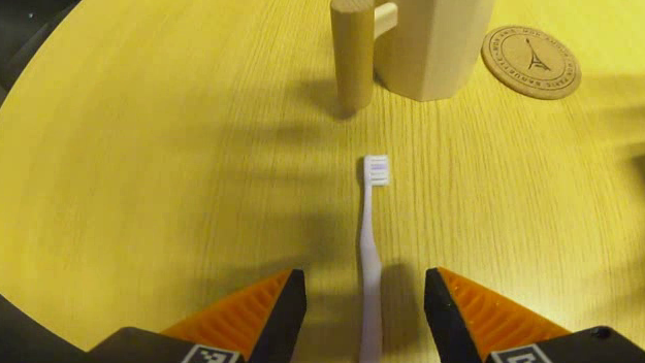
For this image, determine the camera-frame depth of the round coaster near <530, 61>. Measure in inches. 8.5in
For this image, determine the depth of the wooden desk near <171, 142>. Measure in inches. 9.4in
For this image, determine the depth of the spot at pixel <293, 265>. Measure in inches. 7.5in
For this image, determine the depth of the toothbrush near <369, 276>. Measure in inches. 7.0in
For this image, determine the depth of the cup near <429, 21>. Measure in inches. 5.9in
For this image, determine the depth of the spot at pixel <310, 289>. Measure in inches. 7.2in
